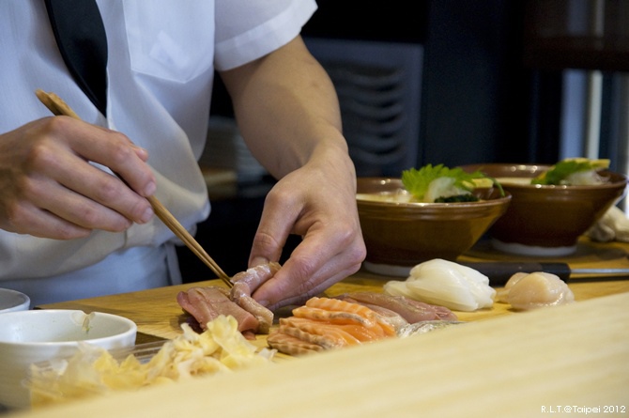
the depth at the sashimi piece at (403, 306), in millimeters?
The sashimi piece at (403, 306) appears at a camera distance of 1103 mm.

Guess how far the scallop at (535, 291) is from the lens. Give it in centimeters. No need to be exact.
Measured from the camera, the scallop at (535, 291) is 116 cm away.

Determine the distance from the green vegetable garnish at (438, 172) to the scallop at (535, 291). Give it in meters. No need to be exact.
The distance of the green vegetable garnish at (438, 172) from the scallop at (535, 291) is about 0.25 m.

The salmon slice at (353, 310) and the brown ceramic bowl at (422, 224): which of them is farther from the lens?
In terms of distance to the camera, between the salmon slice at (353, 310) and the brown ceramic bowl at (422, 224) the larger belongs to the brown ceramic bowl.

